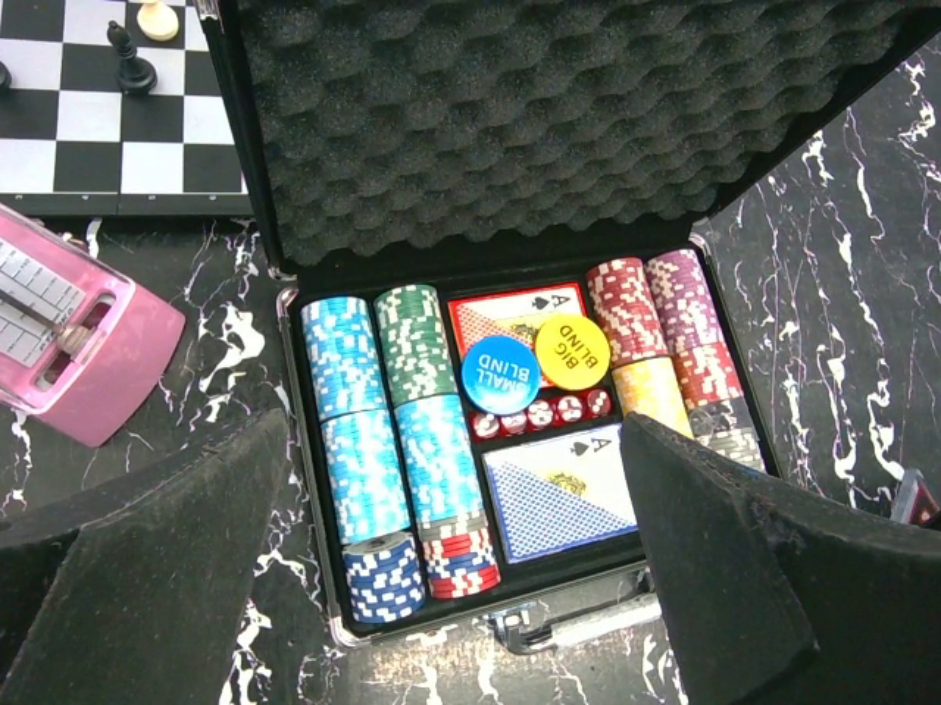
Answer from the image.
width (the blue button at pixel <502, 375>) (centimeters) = 4.9
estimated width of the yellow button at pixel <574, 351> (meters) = 0.049
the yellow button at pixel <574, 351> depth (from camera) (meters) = 0.369
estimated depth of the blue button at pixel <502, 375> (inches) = 14.0
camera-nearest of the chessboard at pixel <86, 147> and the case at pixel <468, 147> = case
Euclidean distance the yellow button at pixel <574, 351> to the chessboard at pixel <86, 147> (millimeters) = 329
